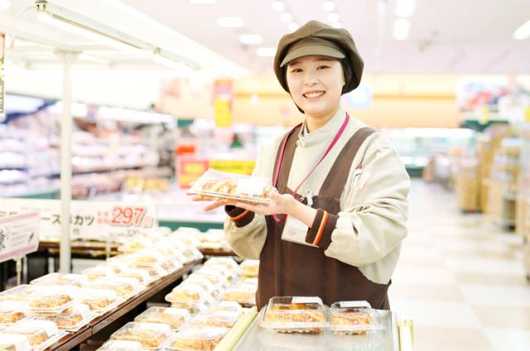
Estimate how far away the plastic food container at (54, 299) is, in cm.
288.5
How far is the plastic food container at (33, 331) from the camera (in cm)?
255.9
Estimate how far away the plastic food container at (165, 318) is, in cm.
324.5
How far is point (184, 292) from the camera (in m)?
3.58
